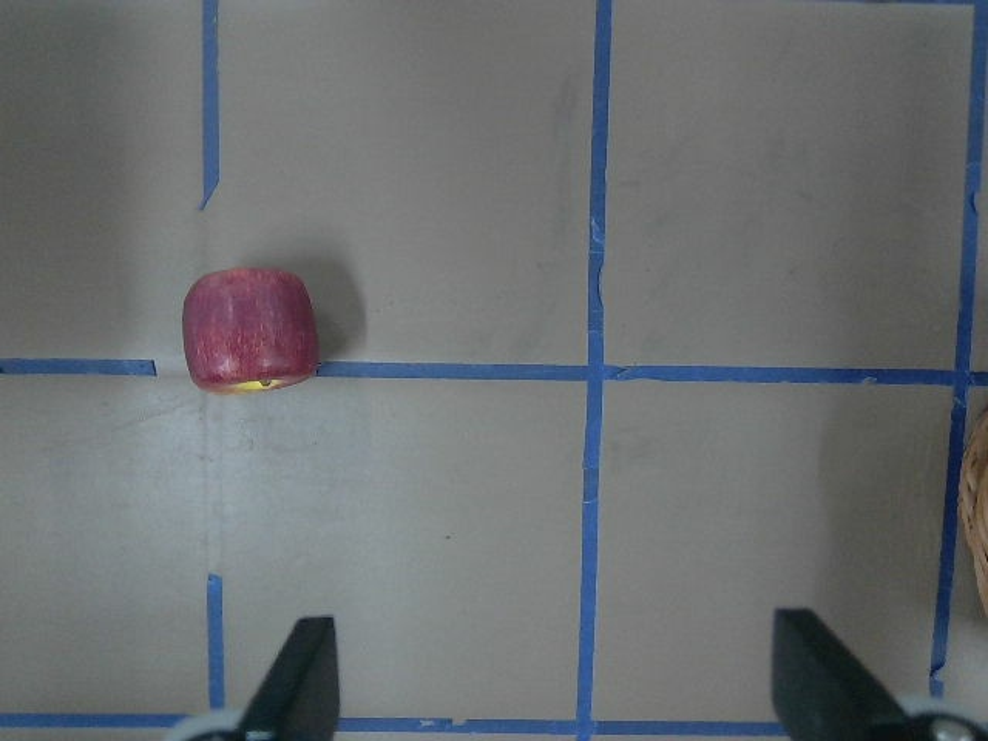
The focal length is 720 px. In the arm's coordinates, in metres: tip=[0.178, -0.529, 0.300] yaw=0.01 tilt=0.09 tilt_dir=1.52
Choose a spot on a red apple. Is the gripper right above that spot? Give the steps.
Red apple: pixel (249, 320)
Spot straight below the gripper: (515, 449)
Offset right in the image ≈ -0.149 m
Offset up in the image ≈ 0.084 m
Image right, in the arm's axes = (cos(yaw), sin(yaw)) = (cos(0.01), sin(0.01)) = (1.000, 0.010)
Image up, in the arm's axes = (-sin(yaw), cos(yaw)) = (-0.010, 1.000)
Move = offset right × image right + offset up × image up = -0.149 × (1.000, 0.010) + 0.084 × (-0.010, 1.000) = (-0.150, 0.083) m
Target = tip + move = (0.178, -0.529) + (-0.150, 0.083) = (0.028, -0.446) m
Length of the move = √((-0.150)² + 0.083²) = 0.171 m
Lined up (within 0.02 m)? 0.171 ≥ 0.02, so no
